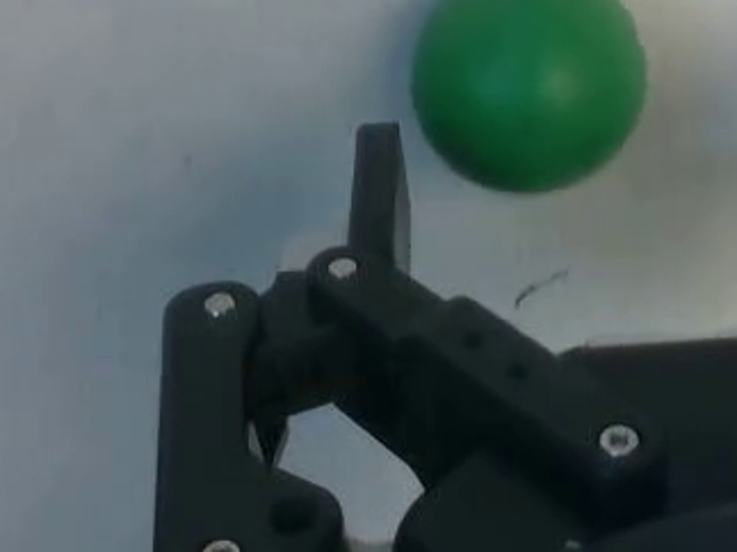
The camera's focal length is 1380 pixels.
(1) Estimate how far from the lens the green ball at pixel (530, 74) is. Roughly is fine. Don't use digits.
Solution: twenty-four centimetres
(2) How far back from the lens is the spot at (270, 5)? Roughly is fine. Don't use digits.
Solution: twenty-eight centimetres
(3) Estimate the distance between the camera and the spot at (569, 26). Roughly is fine. Don't use digits.
Solution: twenty-four centimetres
(4) Distance of the green ball at pixel (530, 74) relative to the spot at (21, 1)? Roughly is fine. Don't use digits.
Solution: eleven centimetres
(5) What's the z-distance of the spot at (138, 254) from the camera? Roughly is fine. Don't use digits.
Solution: thirty-three centimetres
(6) What's the range from the camera to the spot at (669, 327)? Roughly is fine. Don't use digits.
Solution: thirty-three centimetres
(7) Find the depth of the spot at (53, 263). Roughly is fine. Don't use digits.
Solution: thirty-three centimetres
